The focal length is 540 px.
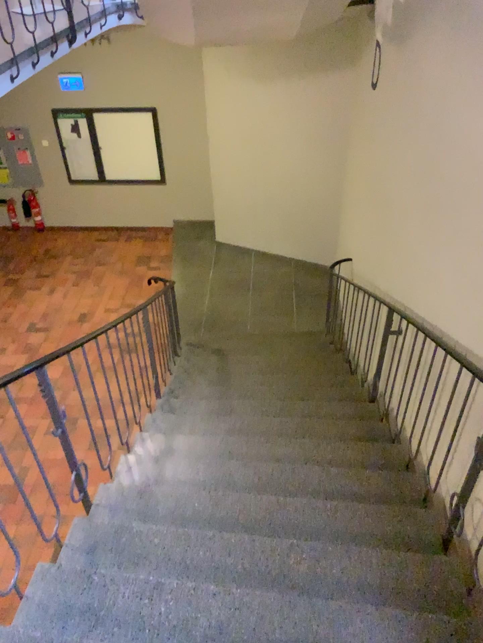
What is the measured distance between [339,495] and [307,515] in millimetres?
256

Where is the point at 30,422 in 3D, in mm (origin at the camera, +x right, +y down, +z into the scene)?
(-863, 442, 2209)

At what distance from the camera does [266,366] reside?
4797 millimetres

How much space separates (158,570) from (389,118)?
136 inches

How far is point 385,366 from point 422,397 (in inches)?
35.6

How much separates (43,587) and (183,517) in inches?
26.7

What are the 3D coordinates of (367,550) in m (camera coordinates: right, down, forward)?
(0.54, 1.00, 2.28)

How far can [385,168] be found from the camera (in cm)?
420

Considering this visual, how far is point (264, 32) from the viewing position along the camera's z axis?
4.27 m

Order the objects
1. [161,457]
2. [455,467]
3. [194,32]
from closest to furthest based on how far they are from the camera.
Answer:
[455,467]
[161,457]
[194,32]

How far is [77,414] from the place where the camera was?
2586mm

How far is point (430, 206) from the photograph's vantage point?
3000 mm

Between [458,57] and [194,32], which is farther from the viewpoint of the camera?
[194,32]

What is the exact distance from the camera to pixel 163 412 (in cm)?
380

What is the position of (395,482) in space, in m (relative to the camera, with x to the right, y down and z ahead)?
(0.81, 0.88, 2.82)

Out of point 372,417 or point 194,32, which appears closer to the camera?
point 372,417

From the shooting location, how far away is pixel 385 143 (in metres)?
4.21

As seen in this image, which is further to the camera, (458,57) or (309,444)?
(309,444)

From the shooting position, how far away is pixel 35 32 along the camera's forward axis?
345 centimetres

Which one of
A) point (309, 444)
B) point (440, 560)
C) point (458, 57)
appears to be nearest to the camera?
point (440, 560)

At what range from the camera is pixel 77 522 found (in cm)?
230

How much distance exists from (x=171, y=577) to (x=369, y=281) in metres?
3.23

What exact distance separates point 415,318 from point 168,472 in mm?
1609
